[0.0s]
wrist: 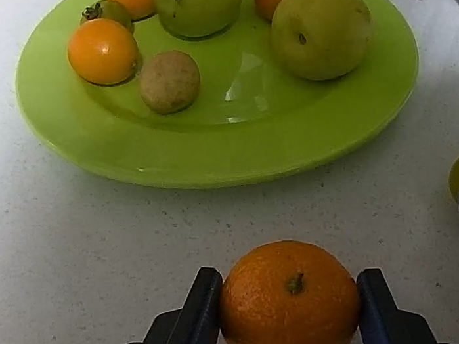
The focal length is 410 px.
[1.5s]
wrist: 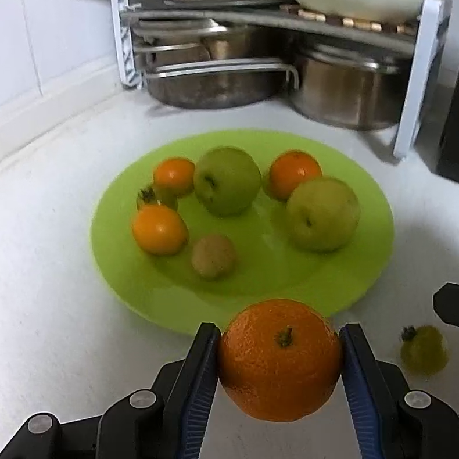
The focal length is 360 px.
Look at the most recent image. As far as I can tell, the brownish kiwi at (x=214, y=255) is 21.6 centimeters from the camera.
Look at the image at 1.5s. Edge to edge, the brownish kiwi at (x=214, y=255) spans 2.9 centimeters.
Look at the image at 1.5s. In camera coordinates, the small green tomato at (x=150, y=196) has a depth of 24.4 centimeters.
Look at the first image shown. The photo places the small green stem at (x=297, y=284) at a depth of 10.0 centimeters.
